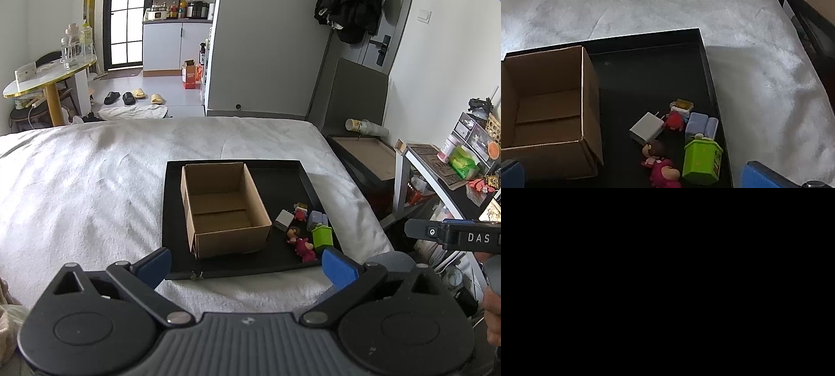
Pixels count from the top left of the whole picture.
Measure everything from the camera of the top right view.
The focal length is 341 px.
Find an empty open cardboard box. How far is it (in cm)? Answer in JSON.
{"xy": [542, 118], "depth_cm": 54.7}
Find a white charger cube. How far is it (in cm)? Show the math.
Pixel: (645, 129)
Endpoints: (635, 140), (658, 117)
Size in pixels = sqrt((658 - 635)^2 + (140 - 117)^2) = 33 px
Actual size: about 4.9 cm
Depth = focal length * actual size / size in pixels = 341 * 4.9 / 33 = 50.6 cm
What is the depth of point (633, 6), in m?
0.781
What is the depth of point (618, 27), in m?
0.733
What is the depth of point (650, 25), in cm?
71.9
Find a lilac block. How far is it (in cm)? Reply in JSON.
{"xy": [702, 125], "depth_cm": 46.2}
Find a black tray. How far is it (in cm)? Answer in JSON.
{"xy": [659, 45], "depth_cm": 64.0}
